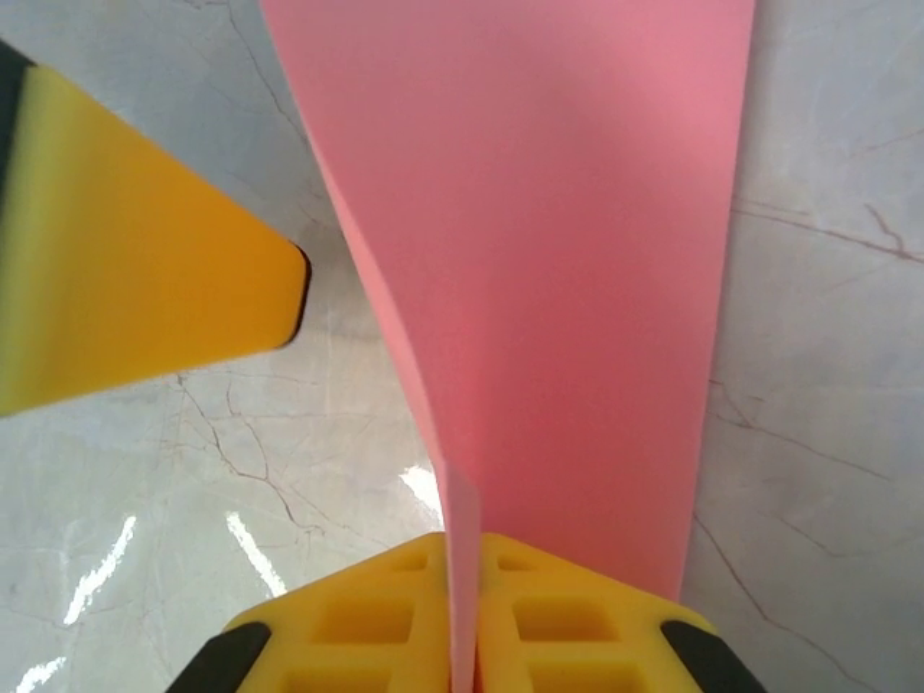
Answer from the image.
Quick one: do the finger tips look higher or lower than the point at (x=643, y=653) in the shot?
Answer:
higher
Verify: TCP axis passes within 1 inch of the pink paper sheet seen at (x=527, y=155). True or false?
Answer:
false
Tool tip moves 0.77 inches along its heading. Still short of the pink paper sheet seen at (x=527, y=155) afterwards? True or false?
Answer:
true
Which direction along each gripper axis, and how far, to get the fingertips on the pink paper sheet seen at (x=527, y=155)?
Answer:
0.4 inches to the right, 2.3 inches up, 1.4 inches forward
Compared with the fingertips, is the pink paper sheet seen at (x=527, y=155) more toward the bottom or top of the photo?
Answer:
top
